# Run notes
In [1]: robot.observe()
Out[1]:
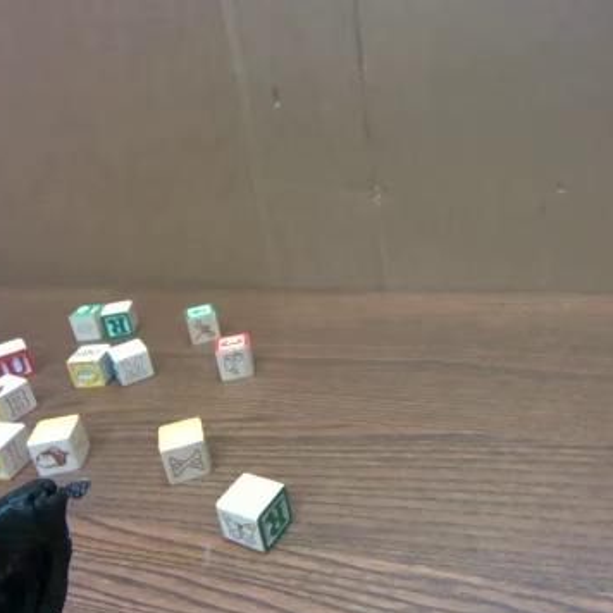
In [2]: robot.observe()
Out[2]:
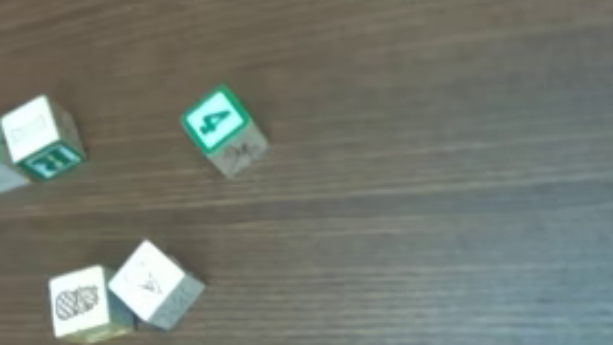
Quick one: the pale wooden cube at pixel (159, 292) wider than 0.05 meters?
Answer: no
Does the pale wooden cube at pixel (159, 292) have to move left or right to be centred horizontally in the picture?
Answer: right
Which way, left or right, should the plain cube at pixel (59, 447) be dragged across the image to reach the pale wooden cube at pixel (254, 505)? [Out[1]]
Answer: right
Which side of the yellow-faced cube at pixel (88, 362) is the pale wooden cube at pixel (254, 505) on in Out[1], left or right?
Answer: right
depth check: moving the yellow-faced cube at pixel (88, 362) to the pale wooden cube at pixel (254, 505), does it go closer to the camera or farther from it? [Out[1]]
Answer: closer
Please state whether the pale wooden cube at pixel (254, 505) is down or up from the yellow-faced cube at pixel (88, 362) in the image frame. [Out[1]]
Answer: down
